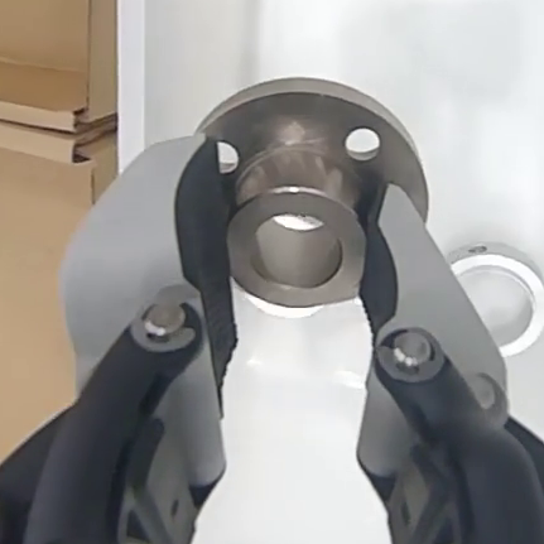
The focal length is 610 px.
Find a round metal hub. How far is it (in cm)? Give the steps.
Position in the image: (313, 148)
Endpoints: (295, 78), (345, 299)
Apparent span = √((345 - 295)² + (299 - 78)²) = 227 px
Actual span ≈ 4.7 cm
Depth = focal length × actual span / apparent span = 610 × 4.7 / 227 = 12.6 cm
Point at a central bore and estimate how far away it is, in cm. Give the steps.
Position in the image: (297, 250)
Endpoints: (255, 251), (342, 251)
Apparent span = 342 - 255 = 87 px
Actual span ≈ 1.8 cm
Depth = focal length × actual span / apparent span = 610 × 1.8 / 87 = 12.6 cm
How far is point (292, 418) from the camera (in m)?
0.31
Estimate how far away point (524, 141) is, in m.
0.24
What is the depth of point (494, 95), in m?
0.24
